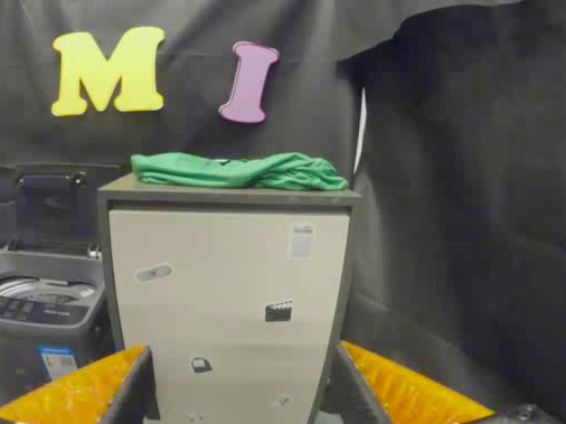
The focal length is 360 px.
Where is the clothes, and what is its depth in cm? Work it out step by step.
Pixel: (239, 170)
Edge pixels: (131, 167), (336, 172)
Span in pixels = √((336 − 131)² + (172 − 167)²) = 205 px
Physical span ≈ 33.1 cm
Depth = focal length × physical span / span in pixels = 360 × 33.1 / 205 = 58.1 cm
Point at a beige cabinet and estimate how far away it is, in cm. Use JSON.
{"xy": [228, 329], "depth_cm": 54.5}
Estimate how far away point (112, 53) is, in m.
0.966
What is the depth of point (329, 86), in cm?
104.5
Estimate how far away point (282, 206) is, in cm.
51.7
